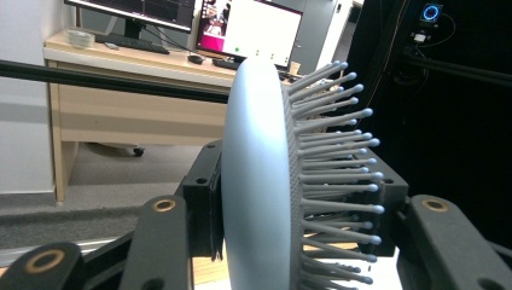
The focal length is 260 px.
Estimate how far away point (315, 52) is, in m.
4.888
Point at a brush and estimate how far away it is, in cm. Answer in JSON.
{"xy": [281, 150], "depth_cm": 7.2}
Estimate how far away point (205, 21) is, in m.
1.480
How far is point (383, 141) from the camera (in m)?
1.423
